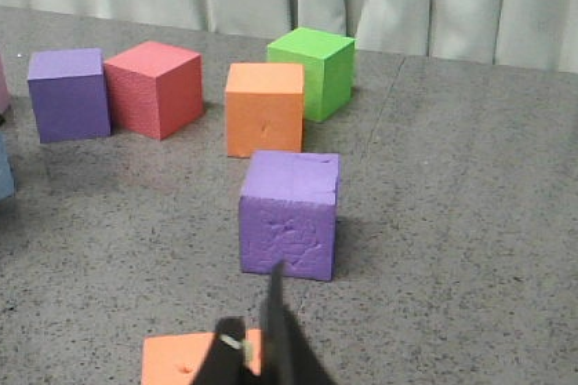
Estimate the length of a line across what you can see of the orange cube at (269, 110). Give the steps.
Real size ≈ 6.0 cm
Edge pixels: (226, 110), (302, 110)
Apparent size = 302 − 226 = 76 px
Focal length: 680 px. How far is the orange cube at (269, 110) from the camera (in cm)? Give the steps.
Distance from the camera = focal length × real size / apparent size = 680 × 6.0 / 76 = 53.7 cm
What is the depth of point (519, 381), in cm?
36.4
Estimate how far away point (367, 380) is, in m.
0.36
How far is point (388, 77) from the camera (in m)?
0.70
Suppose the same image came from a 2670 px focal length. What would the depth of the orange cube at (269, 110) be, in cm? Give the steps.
Distance from the camera = focal length × real size / apparent size = 2670 × 6.0 / 76 = 210.8 cm
